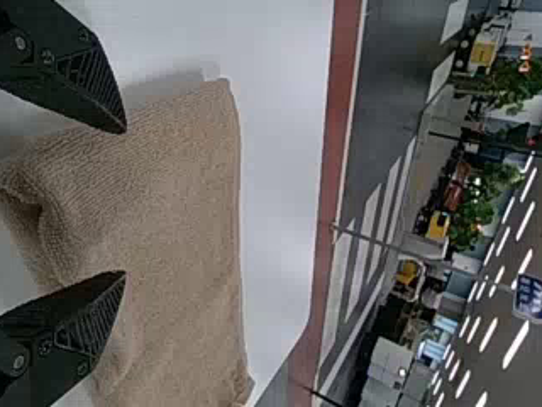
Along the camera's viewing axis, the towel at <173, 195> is 279 millimeters out.
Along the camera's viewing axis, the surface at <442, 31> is 5663 millimeters out.
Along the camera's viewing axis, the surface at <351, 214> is 4188 millimeters out.
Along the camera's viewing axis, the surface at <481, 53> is 7319 millimeters out.
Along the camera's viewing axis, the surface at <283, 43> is 363 millimeters out.
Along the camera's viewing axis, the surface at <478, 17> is 8677 millimeters out.
